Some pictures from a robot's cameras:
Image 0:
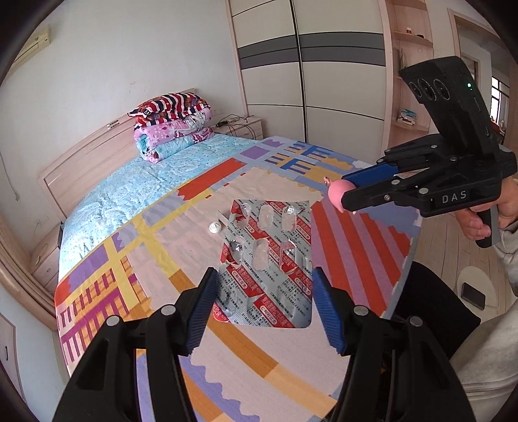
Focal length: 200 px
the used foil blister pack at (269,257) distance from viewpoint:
12.4cm.
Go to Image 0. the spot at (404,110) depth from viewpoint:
135.9cm.
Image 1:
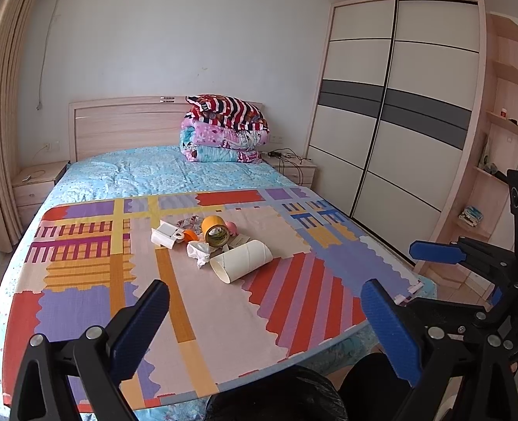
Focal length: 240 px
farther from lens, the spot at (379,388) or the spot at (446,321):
The spot at (379,388).
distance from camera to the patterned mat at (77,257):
33.8cm.
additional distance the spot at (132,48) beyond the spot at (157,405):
123.3cm.
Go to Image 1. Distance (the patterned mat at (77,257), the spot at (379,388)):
65.4cm.
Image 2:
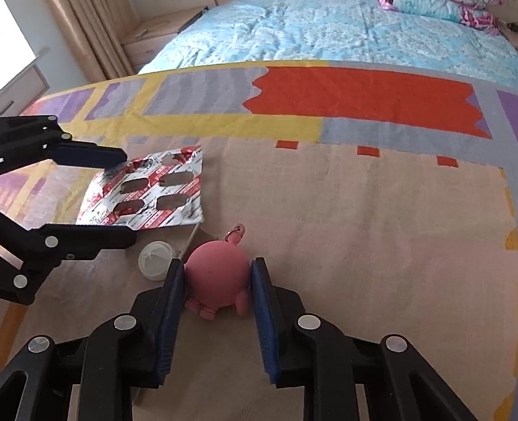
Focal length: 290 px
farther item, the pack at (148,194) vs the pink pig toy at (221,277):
The pack.
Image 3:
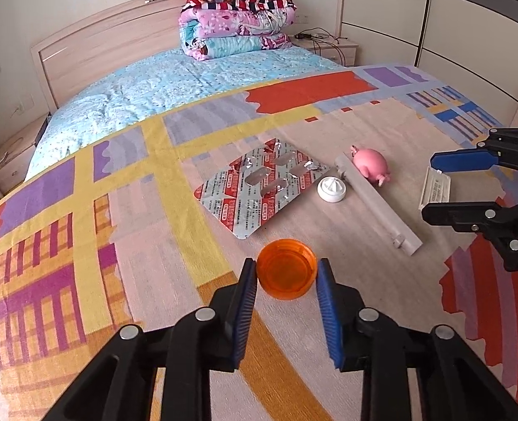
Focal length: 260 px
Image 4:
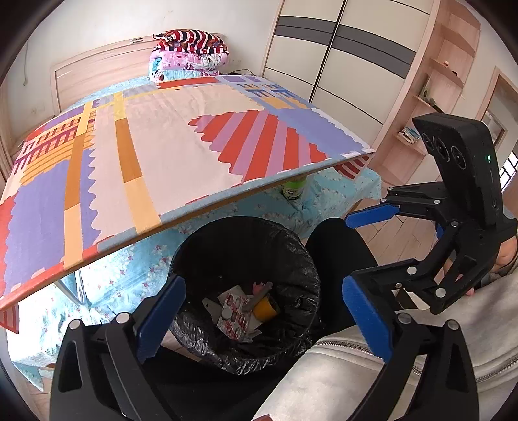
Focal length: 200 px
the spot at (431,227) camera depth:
161.7cm.
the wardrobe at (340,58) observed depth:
128.8cm.
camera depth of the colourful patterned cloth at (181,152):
23.7cm.
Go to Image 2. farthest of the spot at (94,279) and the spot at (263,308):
The spot at (94,279).
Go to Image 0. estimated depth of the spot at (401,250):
26.0cm.
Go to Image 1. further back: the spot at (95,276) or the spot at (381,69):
The spot at (381,69).
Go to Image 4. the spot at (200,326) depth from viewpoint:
21.7cm.
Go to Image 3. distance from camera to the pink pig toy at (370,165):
17.6cm.
